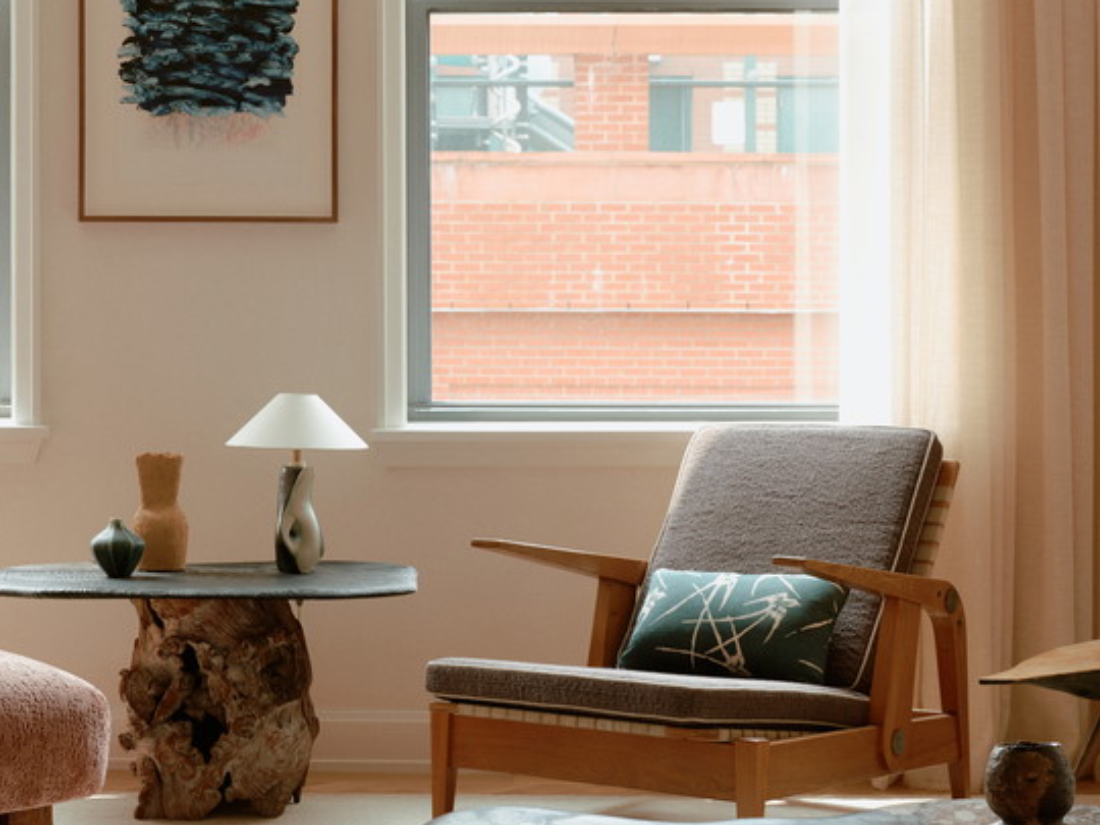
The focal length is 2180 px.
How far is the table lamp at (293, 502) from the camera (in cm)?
463.3
